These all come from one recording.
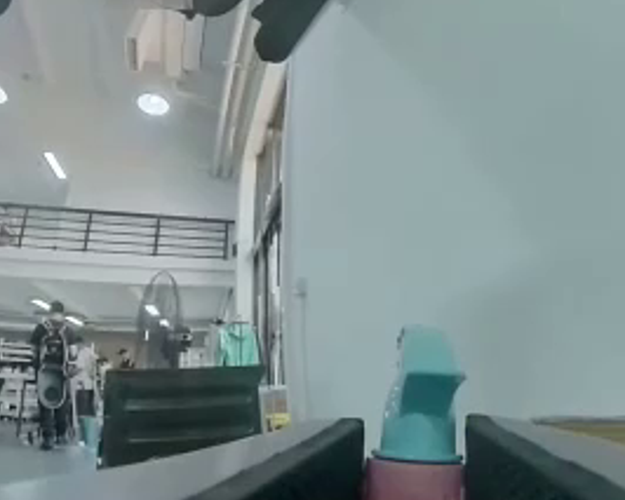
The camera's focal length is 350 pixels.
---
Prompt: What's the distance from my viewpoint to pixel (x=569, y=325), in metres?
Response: Roughly 0.40 meters.

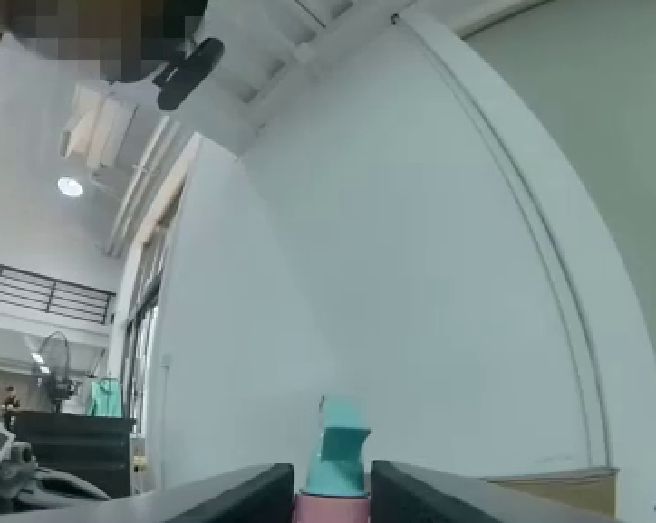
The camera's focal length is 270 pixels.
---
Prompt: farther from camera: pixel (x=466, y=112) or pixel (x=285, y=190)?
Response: Pixel (x=285, y=190).

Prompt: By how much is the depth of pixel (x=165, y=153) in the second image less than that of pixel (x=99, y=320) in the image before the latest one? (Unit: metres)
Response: 1.58 meters.

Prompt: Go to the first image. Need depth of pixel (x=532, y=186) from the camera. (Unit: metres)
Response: Roughly 0.48 meters.

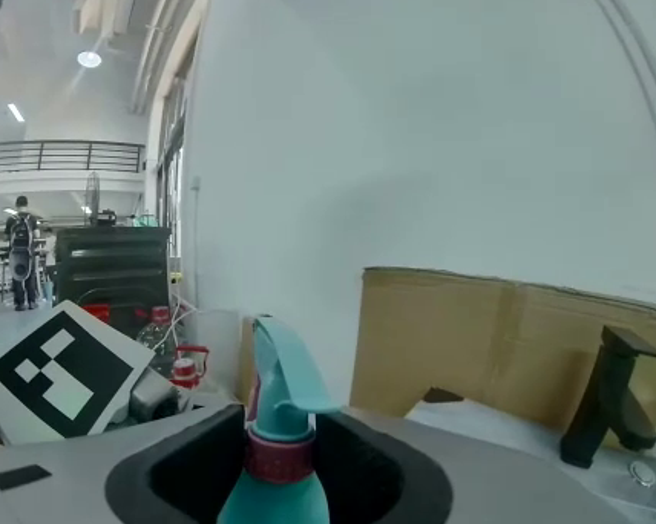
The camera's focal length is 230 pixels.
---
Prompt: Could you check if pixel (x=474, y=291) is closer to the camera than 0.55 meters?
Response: Yes.

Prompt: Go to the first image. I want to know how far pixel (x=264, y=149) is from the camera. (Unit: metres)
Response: Roughly 6.55 meters.

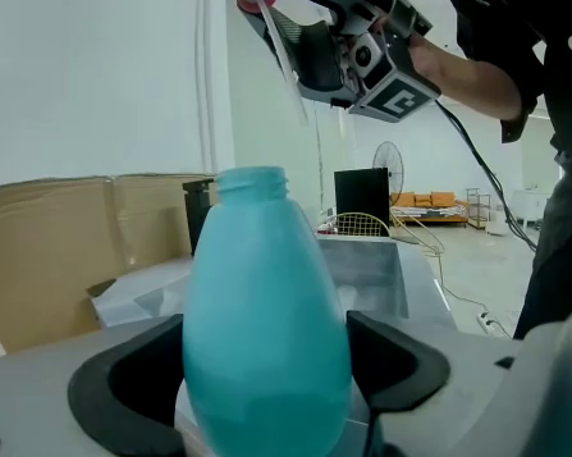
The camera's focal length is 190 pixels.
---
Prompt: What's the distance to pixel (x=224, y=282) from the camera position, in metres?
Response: Roughly 0.07 meters.

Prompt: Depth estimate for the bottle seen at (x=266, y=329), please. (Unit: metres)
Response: Roughly 0.07 meters.

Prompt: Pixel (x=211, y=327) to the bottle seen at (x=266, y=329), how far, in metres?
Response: Roughly 0.02 meters.

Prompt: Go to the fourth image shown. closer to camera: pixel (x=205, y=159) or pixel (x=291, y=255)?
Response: Pixel (x=291, y=255).

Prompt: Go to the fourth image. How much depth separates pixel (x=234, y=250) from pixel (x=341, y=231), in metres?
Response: Roughly 1.43 meters.

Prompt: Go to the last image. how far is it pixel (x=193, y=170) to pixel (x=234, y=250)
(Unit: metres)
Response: Roughly 0.54 meters.

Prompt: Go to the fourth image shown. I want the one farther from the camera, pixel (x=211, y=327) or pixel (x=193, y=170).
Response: Pixel (x=193, y=170).

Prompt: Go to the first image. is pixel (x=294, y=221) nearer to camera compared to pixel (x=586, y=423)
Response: No.

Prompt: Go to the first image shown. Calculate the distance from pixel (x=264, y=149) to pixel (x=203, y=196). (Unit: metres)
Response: Roughly 1.47 meters.

